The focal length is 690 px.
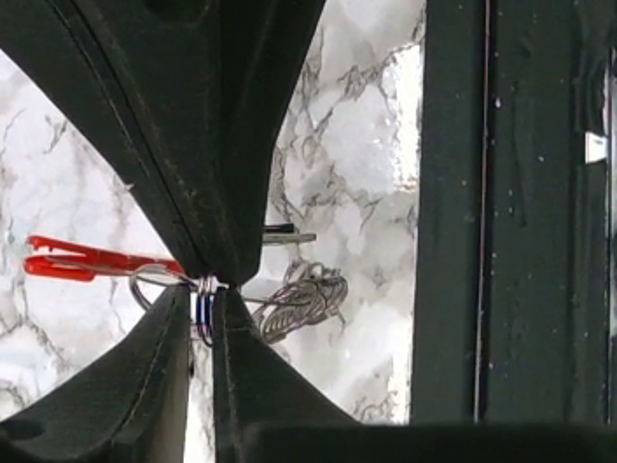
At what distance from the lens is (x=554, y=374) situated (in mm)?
368

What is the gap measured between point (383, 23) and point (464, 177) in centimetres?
9.3

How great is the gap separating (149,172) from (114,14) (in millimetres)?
36

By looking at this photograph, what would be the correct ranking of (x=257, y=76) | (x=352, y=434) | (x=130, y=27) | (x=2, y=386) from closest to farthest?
1. (x=352, y=434)
2. (x=130, y=27)
3. (x=257, y=76)
4. (x=2, y=386)

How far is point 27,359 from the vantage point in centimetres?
34.5

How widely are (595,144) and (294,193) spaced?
160 mm

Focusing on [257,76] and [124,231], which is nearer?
[257,76]

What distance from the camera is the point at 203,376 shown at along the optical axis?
352 mm

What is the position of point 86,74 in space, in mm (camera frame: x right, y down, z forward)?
(-33, -23, 97)

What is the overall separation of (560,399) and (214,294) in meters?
0.28

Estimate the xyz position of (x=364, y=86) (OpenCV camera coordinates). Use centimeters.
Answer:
(2.9, -7.7, 36.8)

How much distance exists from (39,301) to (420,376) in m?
0.20

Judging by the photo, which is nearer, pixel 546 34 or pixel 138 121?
pixel 138 121

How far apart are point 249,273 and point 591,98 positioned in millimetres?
293

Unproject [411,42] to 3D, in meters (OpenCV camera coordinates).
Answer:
(0.054, -0.101, 0.372)

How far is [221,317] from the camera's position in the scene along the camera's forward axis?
0.402ft

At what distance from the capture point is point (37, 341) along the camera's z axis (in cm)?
34.6

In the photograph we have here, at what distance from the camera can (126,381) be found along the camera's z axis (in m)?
0.09

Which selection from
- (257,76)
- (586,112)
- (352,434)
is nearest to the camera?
(352,434)

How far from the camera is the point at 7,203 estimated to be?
1.144ft

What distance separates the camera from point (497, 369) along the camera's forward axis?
1.205 feet

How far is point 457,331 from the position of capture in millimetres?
368

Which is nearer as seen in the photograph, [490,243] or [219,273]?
[219,273]
